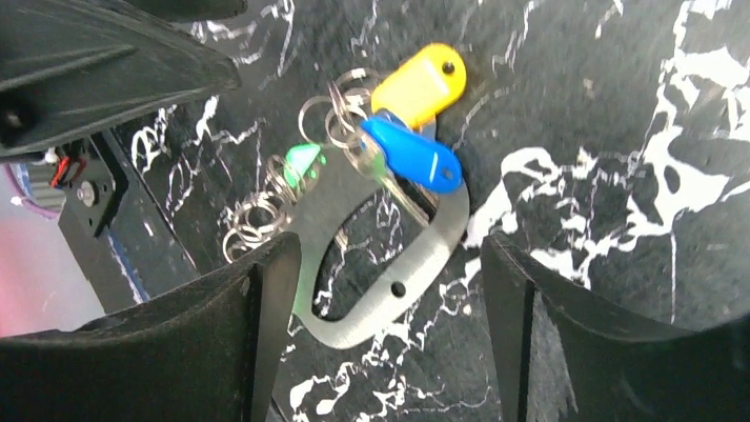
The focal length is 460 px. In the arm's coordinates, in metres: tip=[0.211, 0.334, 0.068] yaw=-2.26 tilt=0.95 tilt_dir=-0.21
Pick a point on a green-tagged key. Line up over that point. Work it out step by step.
Green-tagged key: at (304, 153)
Going straight down, the gripper lands at: (458, 223)
Offset right in the image ≈ -0.084 m
Offset up in the image ≈ 0.030 m
Image right, in the arm's axes = (cos(yaw), sin(yaw)) = (cos(-2.26), sin(-2.26)) = (-0.636, -0.772)
Image up, in the arm's axes = (-sin(yaw), cos(yaw)) = (0.772, -0.636)
Move = offset right × image right + offset up × image up = -0.084 × (-0.636, -0.772) + 0.030 × (0.772, -0.636) = (0.077, 0.046) m
Target = tip + move = (0.211, 0.334) + (0.077, 0.046) = (0.288, 0.380) m
Length of the move = √(0.077² + 0.046²) = 0.090 m
Lined up to begin with (within 0.02 m)? 0.090 ≥ 0.02, so no
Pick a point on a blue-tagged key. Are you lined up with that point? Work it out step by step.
Blue-tagged key: at (422, 160)
Going straight down, the gripper lands at: (458, 223)
Offset right in the image ≈ -0.007 m
Offset up in the image ≈ 0.026 m
Image right, in the arm's axes = (cos(yaw), sin(yaw)) = (cos(-2.26), sin(-2.26)) = (-0.636, -0.772)
Image up, in the arm's axes = (-sin(yaw), cos(yaw)) = (0.772, -0.636)
Move = offset right × image right + offset up × image up = -0.007 × (-0.636, -0.772) + 0.026 × (0.772, -0.636) = (0.025, -0.011) m
Target = tip + move = (0.211, 0.334) + (0.025, -0.011) = (0.236, 0.323) m
Length of the move = √(0.025² + (-0.011)²) = 0.027 m
Lined up (within 0.02 m)? 0.027 ≥ 0.02, so no
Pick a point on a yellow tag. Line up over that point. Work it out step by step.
Yellow tag: at (422, 88)
Going straight down, the gripper lands at: (458, 223)
Offset right in the image ≈ -0.007 m
Offset up in the image ≈ 0.054 m
Image right, in the arm's axes = (cos(yaw), sin(yaw)) = (cos(-2.26), sin(-2.26)) = (-0.636, -0.772)
Image up, in the arm's axes = (-sin(yaw), cos(yaw)) = (0.772, -0.636)
Move = offset right × image right + offset up × image up = -0.007 × (-0.636, -0.772) + 0.054 × (0.772, -0.636) = (0.046, -0.029) m
Target = tip + move = (0.211, 0.334) + (0.046, -0.029) = (0.257, 0.305) m
Length of the move = √(0.046² + (-0.029)²) = 0.054 m
Lined up to begin with (within 0.02 m)? 0.054 ≥ 0.02, so no
